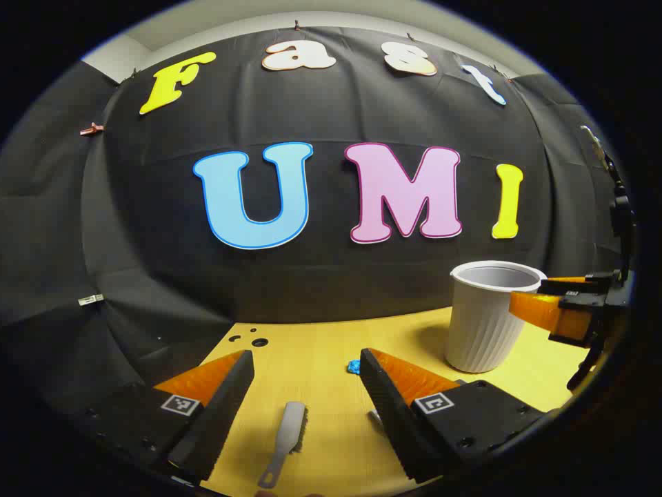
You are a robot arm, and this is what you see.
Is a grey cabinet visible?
no
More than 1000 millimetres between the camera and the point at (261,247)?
no
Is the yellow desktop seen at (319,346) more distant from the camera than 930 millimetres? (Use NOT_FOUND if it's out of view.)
no
